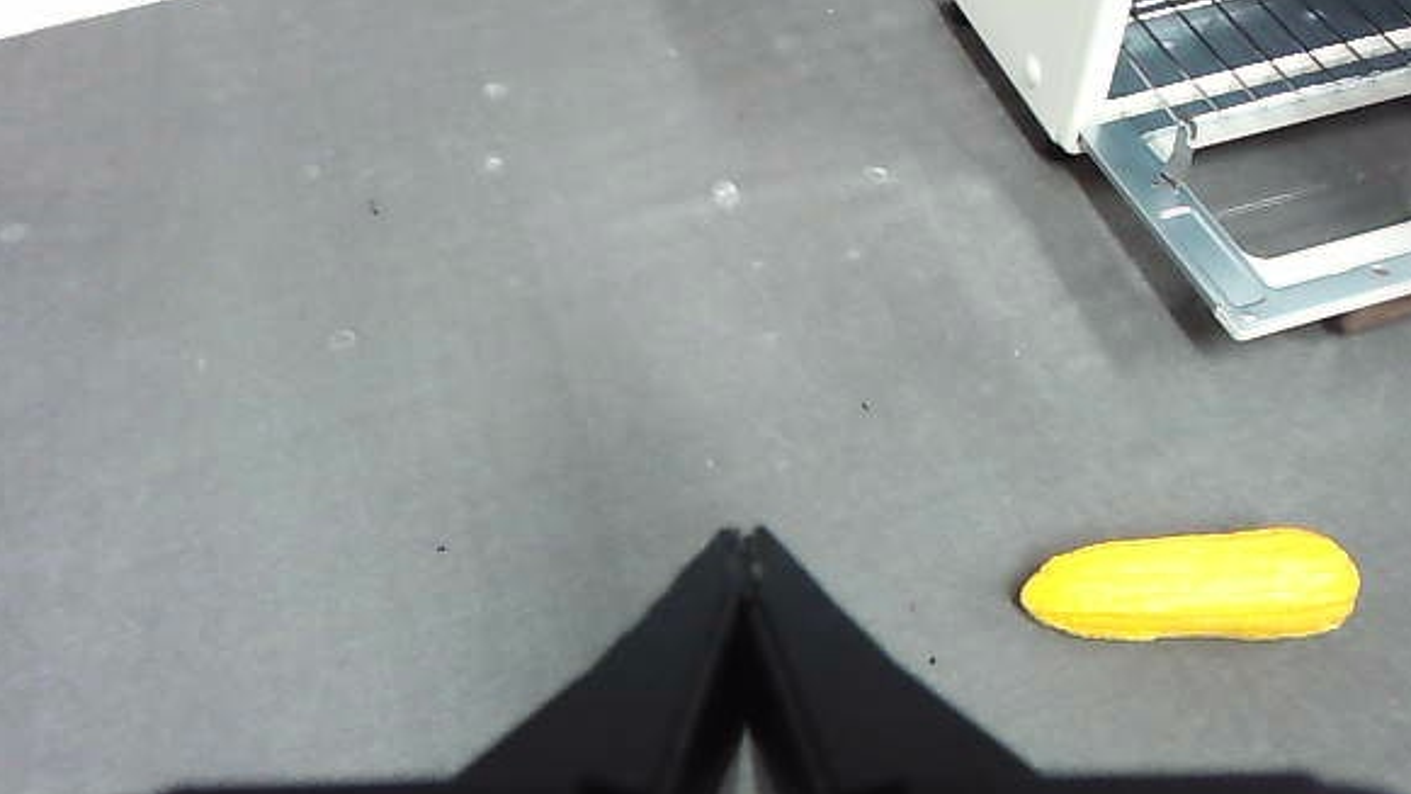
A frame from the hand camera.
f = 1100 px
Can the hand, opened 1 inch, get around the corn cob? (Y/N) N
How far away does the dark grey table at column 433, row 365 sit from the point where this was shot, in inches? 23.2 inches
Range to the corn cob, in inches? 17.8 inches
